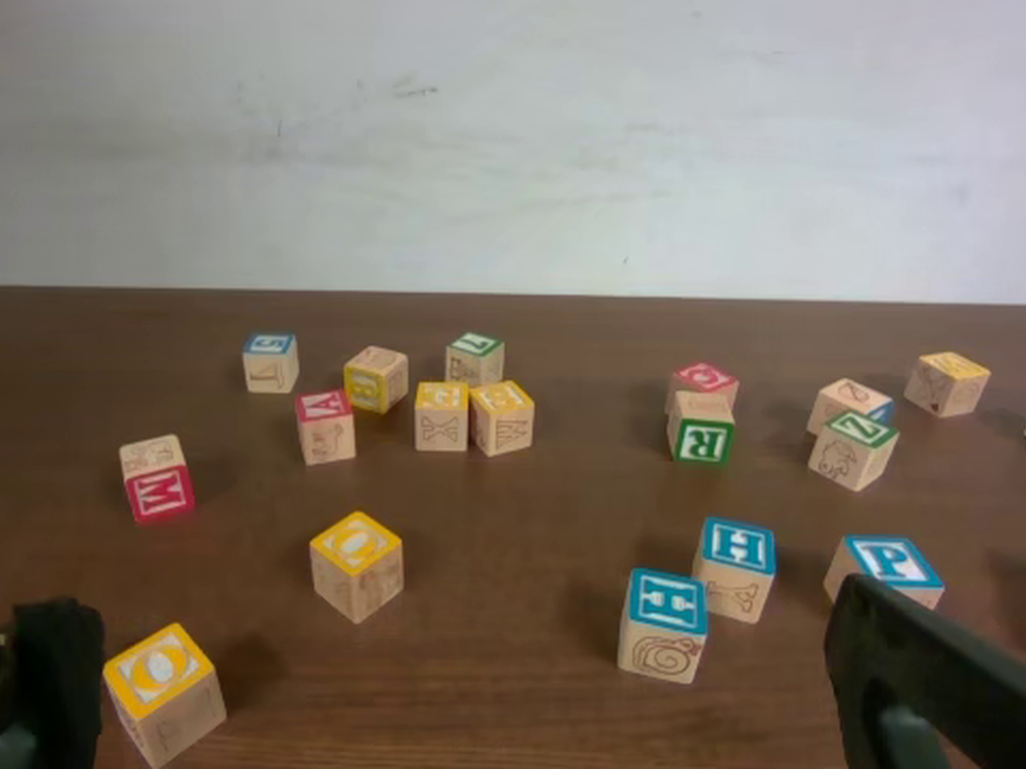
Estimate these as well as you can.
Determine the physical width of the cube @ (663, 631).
About 32 millimetres, judging by the image.
